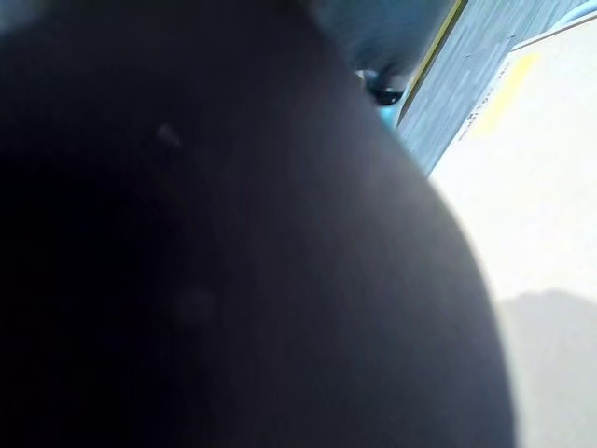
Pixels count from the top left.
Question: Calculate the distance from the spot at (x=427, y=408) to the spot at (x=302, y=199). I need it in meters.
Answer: 0.066 meters

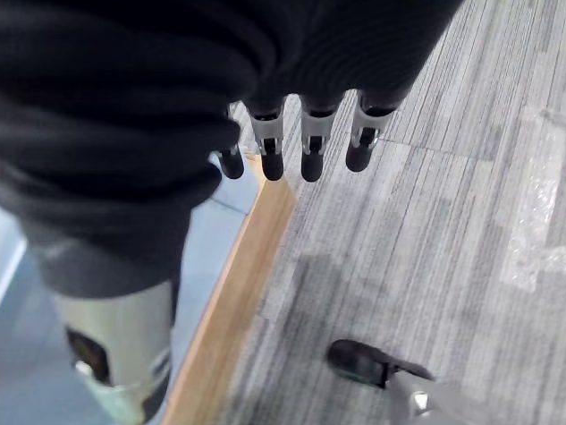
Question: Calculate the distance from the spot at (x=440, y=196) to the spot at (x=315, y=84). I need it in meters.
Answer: 0.607 meters

